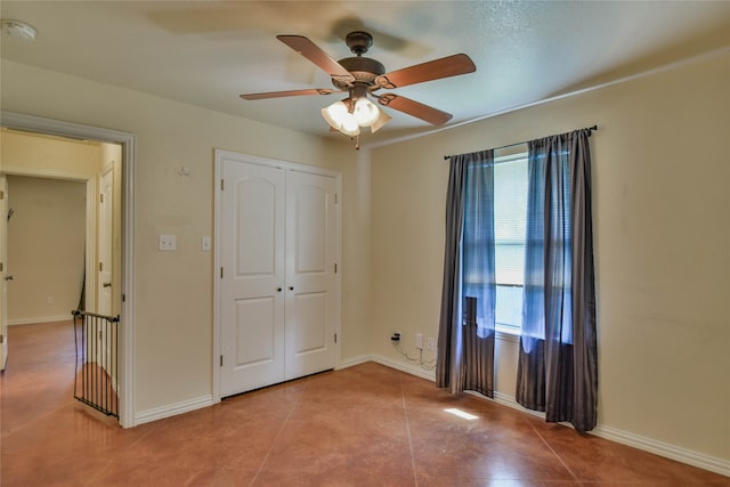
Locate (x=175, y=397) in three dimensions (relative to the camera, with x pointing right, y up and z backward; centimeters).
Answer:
(-148, -120, -284)

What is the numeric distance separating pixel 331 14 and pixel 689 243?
2434 millimetres

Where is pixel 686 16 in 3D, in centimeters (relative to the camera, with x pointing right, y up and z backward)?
(154, 109, -175)

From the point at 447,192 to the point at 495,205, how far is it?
0.46 meters

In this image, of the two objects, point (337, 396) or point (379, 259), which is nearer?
point (337, 396)

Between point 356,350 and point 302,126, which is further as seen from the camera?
point 356,350

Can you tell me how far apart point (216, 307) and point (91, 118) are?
163cm

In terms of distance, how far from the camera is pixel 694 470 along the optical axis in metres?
2.13

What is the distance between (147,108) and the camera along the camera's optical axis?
2.73m

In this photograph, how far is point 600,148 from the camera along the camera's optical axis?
255 cm

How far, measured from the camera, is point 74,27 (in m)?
1.88

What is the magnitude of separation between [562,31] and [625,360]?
208 centimetres

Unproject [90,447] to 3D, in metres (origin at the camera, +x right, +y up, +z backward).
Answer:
(-1.77, -1.32, -2.36)

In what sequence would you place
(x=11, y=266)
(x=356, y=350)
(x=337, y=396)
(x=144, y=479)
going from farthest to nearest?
(x=11, y=266) > (x=356, y=350) > (x=337, y=396) > (x=144, y=479)

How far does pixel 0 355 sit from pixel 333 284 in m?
3.31

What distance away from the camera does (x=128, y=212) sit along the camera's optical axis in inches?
104

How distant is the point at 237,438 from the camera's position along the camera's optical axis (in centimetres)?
249

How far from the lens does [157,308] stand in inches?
109

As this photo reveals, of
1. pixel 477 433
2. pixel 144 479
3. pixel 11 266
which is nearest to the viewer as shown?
pixel 144 479

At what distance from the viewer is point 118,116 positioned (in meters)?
2.61

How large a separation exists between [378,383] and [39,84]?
3425 mm

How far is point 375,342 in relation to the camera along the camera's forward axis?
166 inches

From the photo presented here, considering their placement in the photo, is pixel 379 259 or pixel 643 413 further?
pixel 379 259
